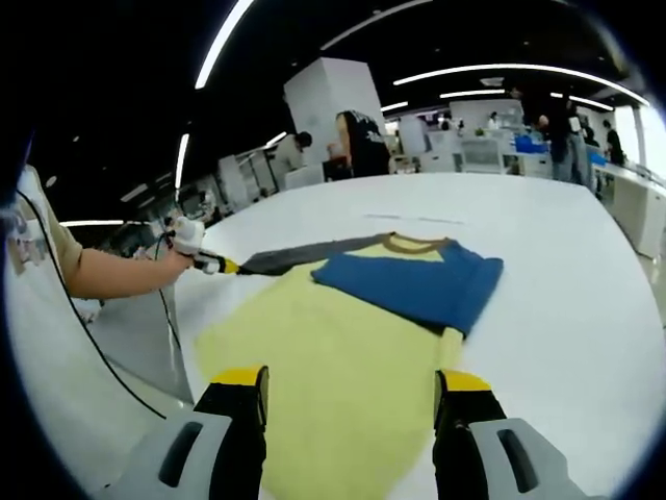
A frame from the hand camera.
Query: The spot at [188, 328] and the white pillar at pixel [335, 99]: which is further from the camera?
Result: The white pillar at pixel [335, 99].
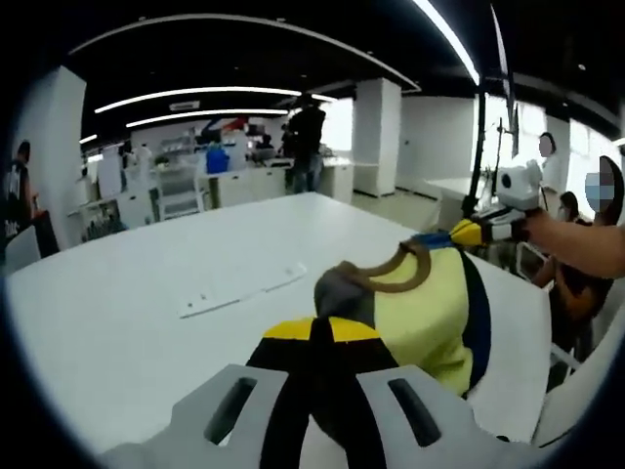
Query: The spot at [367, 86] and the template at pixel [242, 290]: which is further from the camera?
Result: The spot at [367, 86].
